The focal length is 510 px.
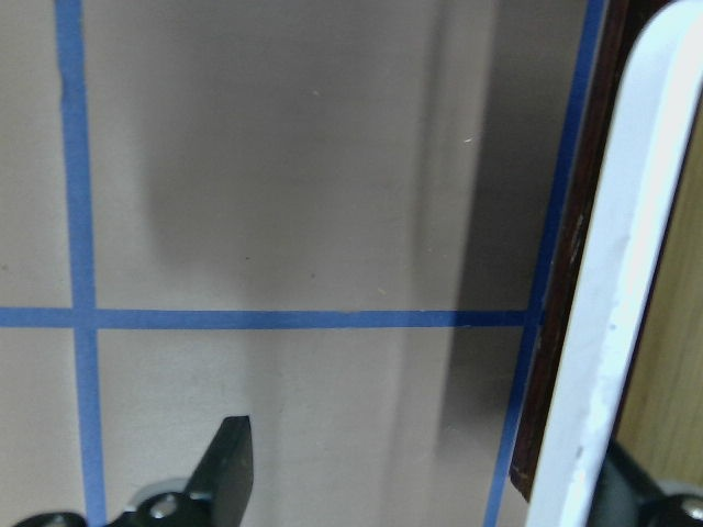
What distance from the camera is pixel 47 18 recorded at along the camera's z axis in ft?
0.670

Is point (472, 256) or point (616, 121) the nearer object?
point (616, 121)

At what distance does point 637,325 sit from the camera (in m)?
0.128

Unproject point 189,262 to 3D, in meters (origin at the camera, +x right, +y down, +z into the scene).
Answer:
(-0.083, 0.000, 0.251)

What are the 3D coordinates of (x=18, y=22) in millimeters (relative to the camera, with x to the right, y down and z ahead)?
(-136, -95, 202)

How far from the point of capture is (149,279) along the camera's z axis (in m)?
0.248

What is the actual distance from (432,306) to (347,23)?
0.155 meters

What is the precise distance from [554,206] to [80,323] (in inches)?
10.18

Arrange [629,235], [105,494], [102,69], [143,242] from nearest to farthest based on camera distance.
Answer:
[629,235] < [102,69] < [143,242] < [105,494]

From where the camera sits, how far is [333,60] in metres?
0.238

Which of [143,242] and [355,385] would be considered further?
[355,385]

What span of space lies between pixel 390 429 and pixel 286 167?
17.3 cm

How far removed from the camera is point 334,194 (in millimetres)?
259

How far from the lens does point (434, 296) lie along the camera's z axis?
0.965 feet

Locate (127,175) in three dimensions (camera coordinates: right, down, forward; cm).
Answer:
(-10.4, -3.9, 23.1)

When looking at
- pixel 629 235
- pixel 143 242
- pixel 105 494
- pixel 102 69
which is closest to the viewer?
pixel 629 235

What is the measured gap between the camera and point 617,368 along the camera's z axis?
0.127 meters

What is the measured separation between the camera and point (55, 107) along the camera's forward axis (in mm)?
215

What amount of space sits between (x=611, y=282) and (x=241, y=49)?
181mm

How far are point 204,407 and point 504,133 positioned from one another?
21.8cm

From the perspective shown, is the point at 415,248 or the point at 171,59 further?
the point at 415,248

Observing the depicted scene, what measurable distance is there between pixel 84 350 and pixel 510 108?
247 mm

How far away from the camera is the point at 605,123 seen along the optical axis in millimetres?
266
